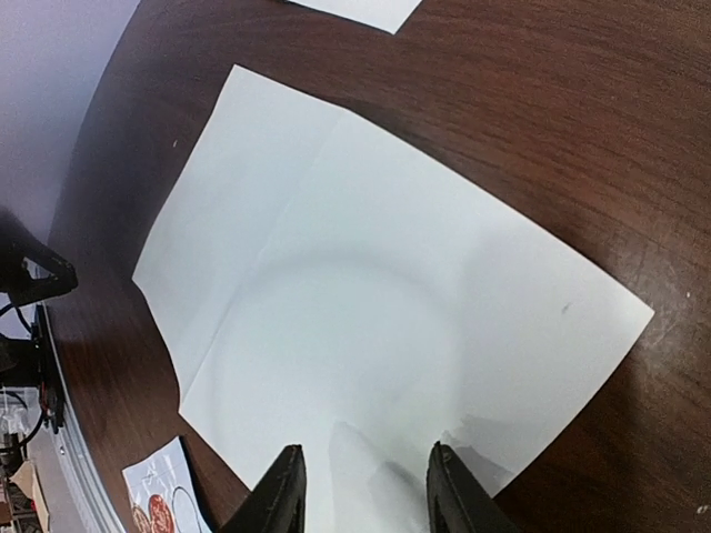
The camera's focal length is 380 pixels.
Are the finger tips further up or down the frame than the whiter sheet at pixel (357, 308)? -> In the frame, the finger tips appear further down.
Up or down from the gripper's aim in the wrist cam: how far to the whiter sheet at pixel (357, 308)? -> I'd say 28mm up.
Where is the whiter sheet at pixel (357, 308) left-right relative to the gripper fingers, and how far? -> Looks like 3mm to the left.
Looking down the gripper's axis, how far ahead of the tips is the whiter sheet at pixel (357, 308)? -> Around 38mm to go.
